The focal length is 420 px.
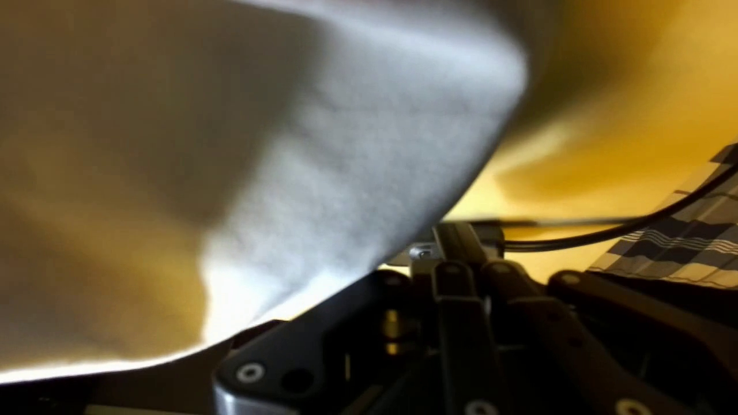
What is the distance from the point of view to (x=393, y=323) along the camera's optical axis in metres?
0.121

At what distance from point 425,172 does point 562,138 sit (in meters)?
0.090

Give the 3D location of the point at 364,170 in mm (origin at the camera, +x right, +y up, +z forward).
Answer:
(-2, 8, 93)

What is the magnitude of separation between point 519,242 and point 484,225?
0.022m

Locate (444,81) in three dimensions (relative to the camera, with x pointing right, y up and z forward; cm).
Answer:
(1.5, 2.6, 8.6)

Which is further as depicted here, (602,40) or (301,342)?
(602,40)

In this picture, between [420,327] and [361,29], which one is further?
[420,327]

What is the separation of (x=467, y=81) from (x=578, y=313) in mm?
69

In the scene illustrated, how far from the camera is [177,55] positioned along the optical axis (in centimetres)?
6.7

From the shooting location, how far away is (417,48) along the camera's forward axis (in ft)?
0.254

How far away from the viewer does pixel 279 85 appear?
7.9 cm

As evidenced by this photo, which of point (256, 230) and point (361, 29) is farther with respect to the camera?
point (256, 230)

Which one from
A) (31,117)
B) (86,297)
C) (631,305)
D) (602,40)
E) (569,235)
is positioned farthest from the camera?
(569,235)

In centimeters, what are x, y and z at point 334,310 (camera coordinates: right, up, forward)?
(-1.0, -2.6, 10.7)

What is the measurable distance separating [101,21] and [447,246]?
0.115 meters

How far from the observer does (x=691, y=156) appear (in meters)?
0.165

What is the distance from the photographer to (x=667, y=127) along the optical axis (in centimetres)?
15.4

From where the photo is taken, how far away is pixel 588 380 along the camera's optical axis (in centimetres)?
7.5

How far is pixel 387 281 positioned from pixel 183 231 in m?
0.056

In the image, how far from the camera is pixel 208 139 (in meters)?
0.079

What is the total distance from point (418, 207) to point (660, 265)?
1.148 metres

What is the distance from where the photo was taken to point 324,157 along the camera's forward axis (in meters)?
0.089

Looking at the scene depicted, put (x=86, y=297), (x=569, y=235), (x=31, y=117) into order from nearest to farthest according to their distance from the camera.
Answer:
(x=31, y=117) < (x=86, y=297) < (x=569, y=235)
